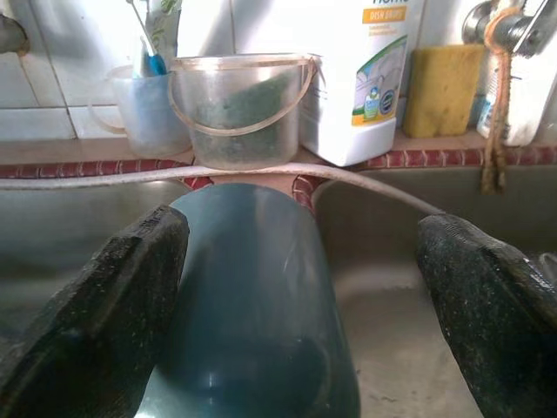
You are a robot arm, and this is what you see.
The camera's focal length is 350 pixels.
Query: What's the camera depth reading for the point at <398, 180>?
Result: 34.8 centimetres
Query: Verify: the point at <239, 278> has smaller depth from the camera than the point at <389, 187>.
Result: yes
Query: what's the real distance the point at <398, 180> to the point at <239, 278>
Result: 29.0 centimetres
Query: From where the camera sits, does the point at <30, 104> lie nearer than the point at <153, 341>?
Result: no
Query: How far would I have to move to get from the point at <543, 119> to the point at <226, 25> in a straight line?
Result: 33.4 centimetres
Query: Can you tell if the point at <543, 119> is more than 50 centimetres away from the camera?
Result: no
